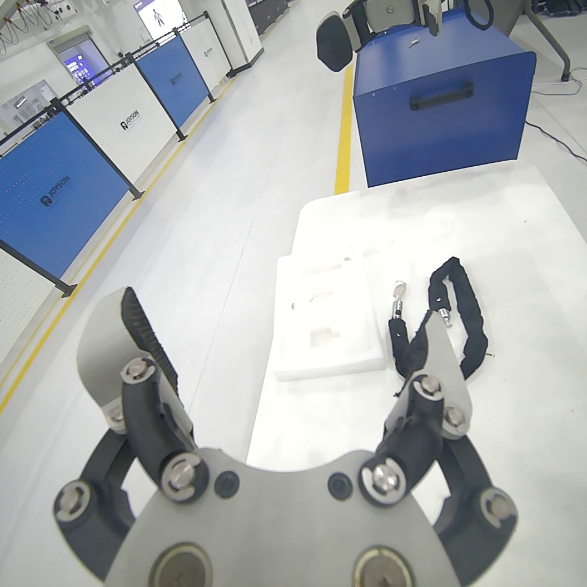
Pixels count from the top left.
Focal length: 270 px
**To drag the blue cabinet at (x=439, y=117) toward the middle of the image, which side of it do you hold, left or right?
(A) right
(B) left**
B

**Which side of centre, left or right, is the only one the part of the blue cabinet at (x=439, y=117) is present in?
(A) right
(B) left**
A

